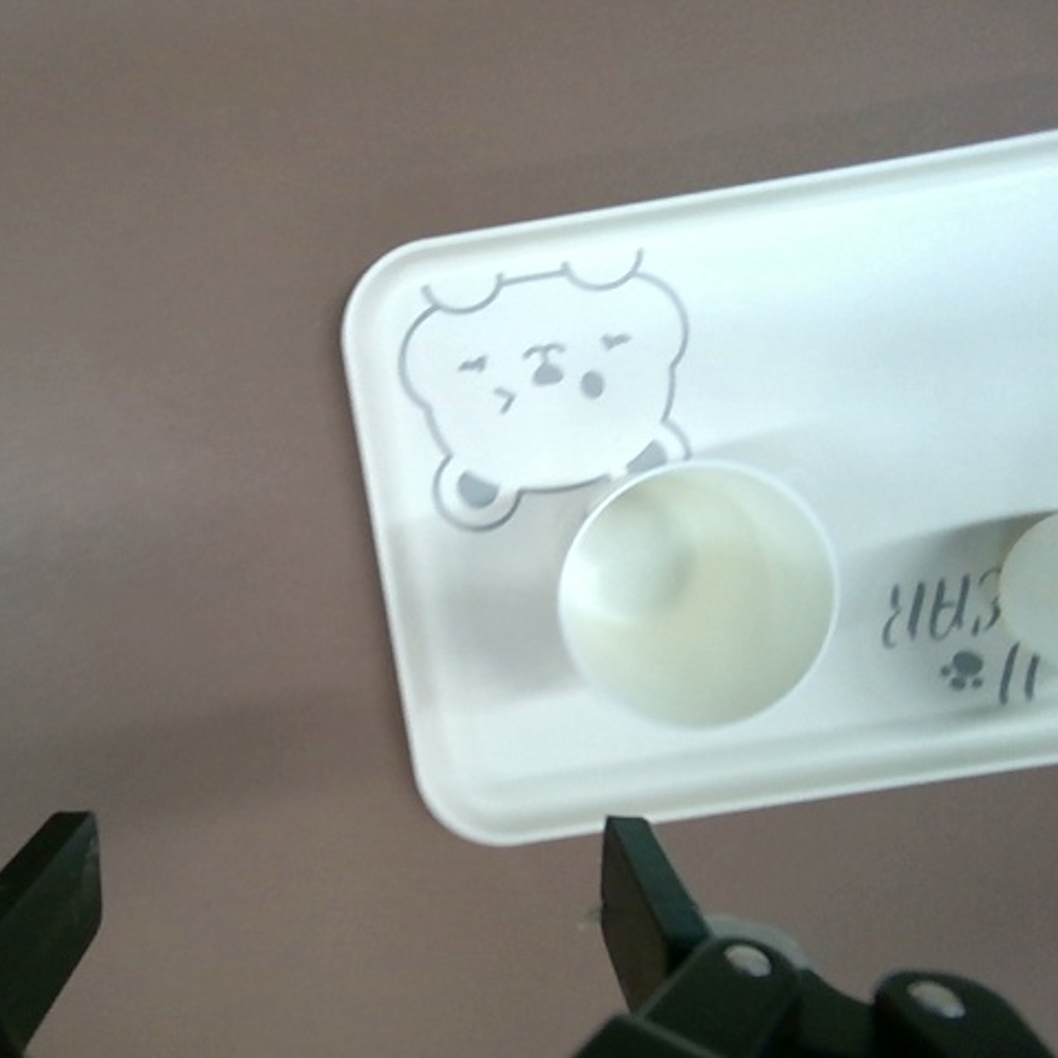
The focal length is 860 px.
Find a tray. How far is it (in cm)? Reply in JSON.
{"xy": [869, 331], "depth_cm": 30.3}
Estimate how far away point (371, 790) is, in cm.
33.0
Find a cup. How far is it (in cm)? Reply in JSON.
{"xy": [697, 583], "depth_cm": 31.5}
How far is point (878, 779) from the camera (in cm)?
31.8
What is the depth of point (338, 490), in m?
0.316
